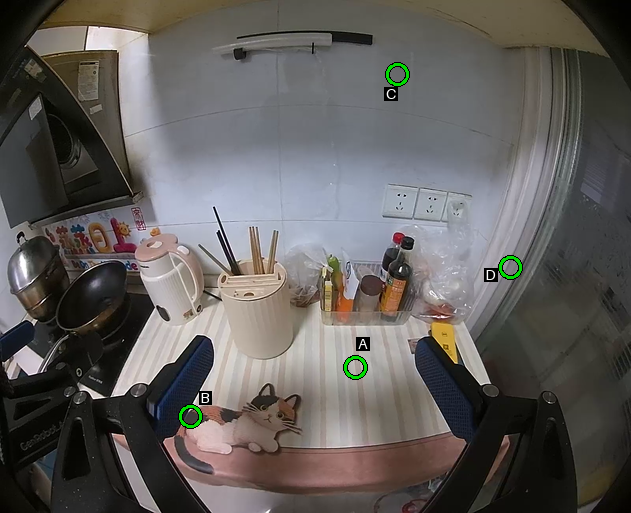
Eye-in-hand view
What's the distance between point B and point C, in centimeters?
88.3 cm

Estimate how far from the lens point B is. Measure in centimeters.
40.8 cm

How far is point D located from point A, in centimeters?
50.9 cm

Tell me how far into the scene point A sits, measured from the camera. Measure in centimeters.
54.0 cm

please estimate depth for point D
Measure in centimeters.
51.8 cm

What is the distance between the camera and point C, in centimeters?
38.8 cm

